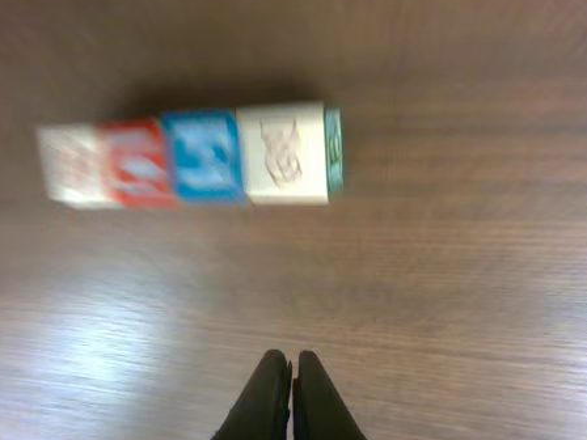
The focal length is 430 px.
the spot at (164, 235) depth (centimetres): 20.9
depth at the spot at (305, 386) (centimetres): 7.4
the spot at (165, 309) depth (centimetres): 21.7
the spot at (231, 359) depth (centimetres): 21.0
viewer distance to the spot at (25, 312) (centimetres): 25.1
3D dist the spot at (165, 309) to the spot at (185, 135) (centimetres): 10.0
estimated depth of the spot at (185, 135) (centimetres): 15.8
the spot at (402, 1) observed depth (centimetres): 15.6
